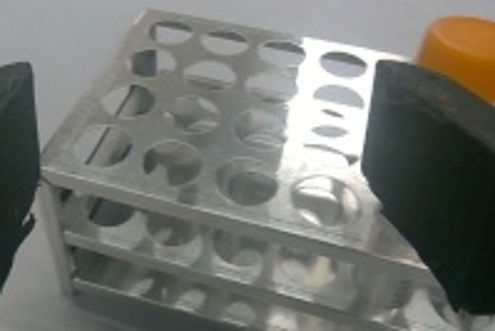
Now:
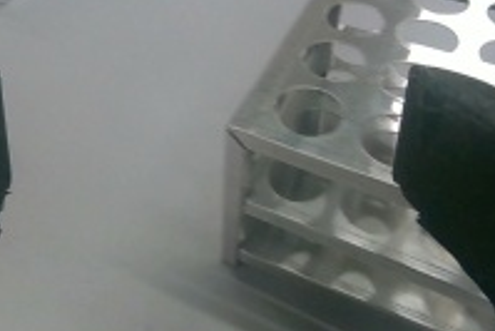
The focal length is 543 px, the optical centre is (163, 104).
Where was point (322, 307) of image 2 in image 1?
[151, 321]
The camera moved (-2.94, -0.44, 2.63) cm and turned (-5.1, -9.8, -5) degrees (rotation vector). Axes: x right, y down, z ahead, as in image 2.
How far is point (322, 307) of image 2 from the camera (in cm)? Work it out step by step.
In image 1: (151, 321)
Lens distortion: small
Corrected for the turn = (151, 321) rotated by (5.1, 9.8, 5) degrees = (227, 270)
Shift in x = 227 - 322 = -95 px
Pixels from centre = 227 - 163 = 64 px
Depth = (focal length * move right - pixels from centre * move ahead) / shift = (543 * (-2.94) - 64 * 2.63) / (-95) = (-1596.42 - 168.32) / (-95) = -1764.74 / (-95) = 18.6 cm
